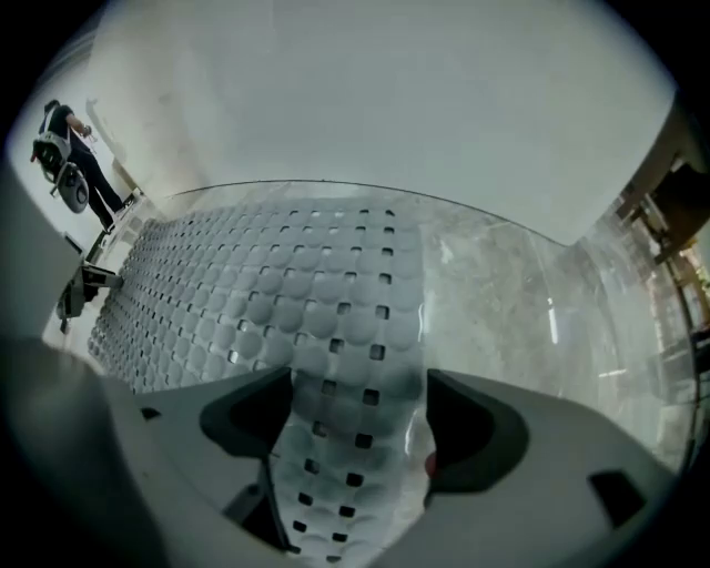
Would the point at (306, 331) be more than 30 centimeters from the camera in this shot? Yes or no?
No
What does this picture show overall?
A fisheye view past two gripper jaws shows a grey bumpy mat with square holes on a shiny floor, with a person standing in the background at the left.
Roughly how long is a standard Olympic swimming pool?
50 metres
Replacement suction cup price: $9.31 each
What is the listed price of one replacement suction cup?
One replacement suction cup costs $9.31.
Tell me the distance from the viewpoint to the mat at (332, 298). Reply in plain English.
Roughly 11.0 centimeters.
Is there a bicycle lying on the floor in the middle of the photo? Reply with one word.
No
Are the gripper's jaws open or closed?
They are open.
